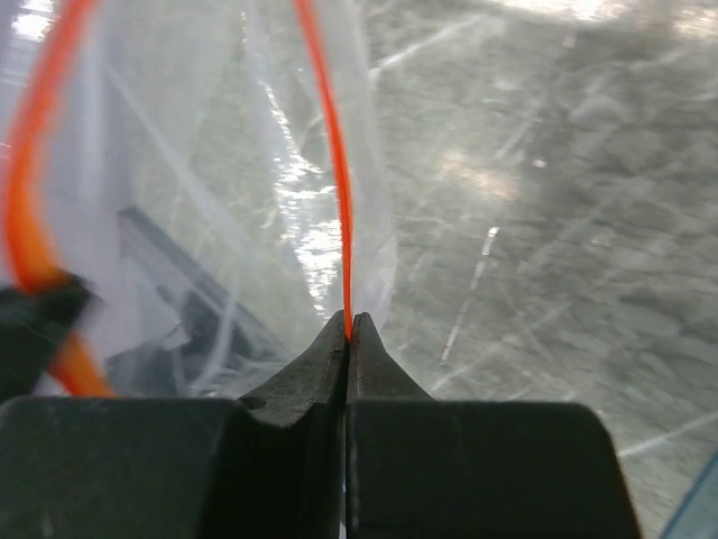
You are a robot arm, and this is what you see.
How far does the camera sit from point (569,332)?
Approximately 23 cm.
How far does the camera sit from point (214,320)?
Approximately 49 cm.
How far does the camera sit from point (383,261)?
Approximately 31 cm.
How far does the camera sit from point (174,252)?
Approximately 53 cm.
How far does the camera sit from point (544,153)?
Approximately 22 cm.
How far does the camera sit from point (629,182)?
Approximately 20 cm.
